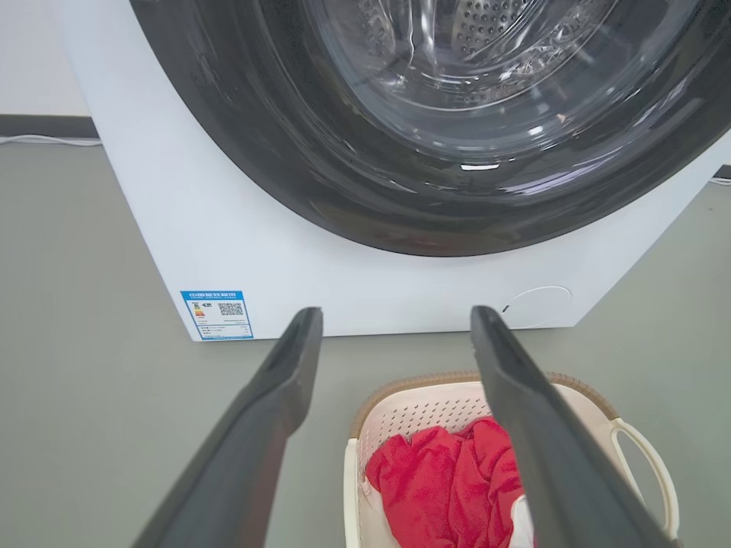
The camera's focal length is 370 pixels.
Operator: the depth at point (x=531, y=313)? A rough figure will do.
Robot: about 22 in
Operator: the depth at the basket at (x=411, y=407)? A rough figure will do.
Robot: about 16 in
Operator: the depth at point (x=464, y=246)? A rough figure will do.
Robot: about 15 in
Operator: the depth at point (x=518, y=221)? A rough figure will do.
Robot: about 14 in
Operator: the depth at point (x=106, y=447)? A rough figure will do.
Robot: about 18 in
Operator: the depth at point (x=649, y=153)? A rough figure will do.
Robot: about 13 in
